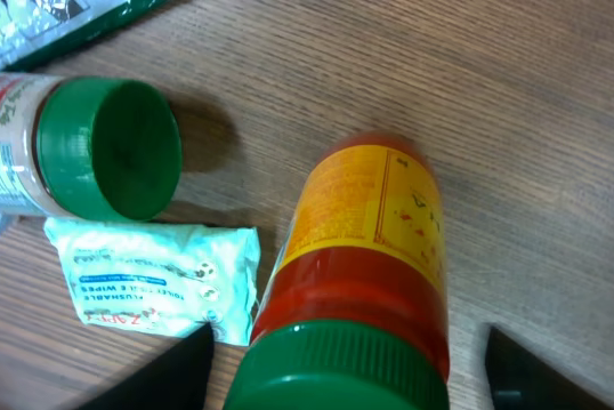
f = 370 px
Q: With image x growing to the right, if the target is the green lid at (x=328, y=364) and the gripper is at the green packet at (x=39, y=29), is the error (target x minus gripper x) positive or negative?
(a) negative
(b) positive
A: (b) positive
Q: From the camera's view, does putting your hand on the left side of the green packet at (x=39, y=29) and pushing move the green packet at (x=39, y=29) toward the green lid?
(a) no
(b) yes
A: (b) yes
